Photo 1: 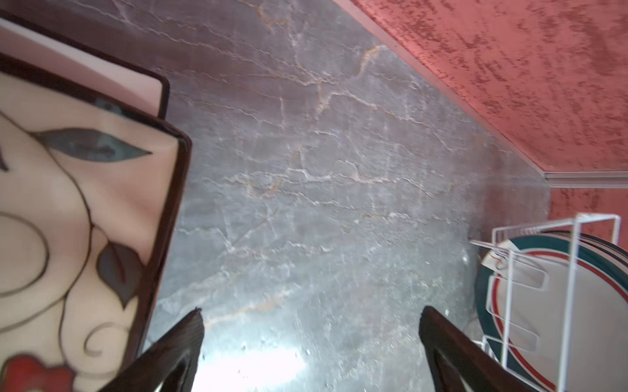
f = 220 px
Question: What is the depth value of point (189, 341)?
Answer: around 8.5 cm

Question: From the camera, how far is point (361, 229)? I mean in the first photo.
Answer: around 22.8 cm

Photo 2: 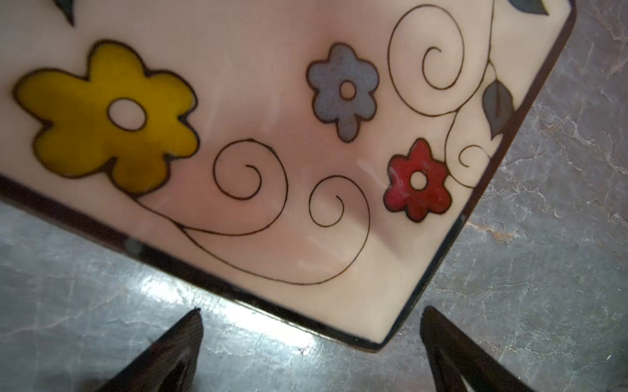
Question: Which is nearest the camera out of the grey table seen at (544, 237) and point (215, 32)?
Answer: point (215, 32)

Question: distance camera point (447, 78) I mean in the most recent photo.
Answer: around 11.4 cm

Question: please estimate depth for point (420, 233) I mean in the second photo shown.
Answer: around 12.1 cm

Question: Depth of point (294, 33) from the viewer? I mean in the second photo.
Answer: around 9.0 cm

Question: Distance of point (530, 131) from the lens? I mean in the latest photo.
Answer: around 16.9 cm

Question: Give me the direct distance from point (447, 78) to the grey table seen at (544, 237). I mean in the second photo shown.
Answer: around 18.6 cm

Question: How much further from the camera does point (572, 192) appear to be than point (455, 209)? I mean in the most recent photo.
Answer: around 7.6 cm

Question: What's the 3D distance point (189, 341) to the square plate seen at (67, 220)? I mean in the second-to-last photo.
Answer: around 7.6 cm

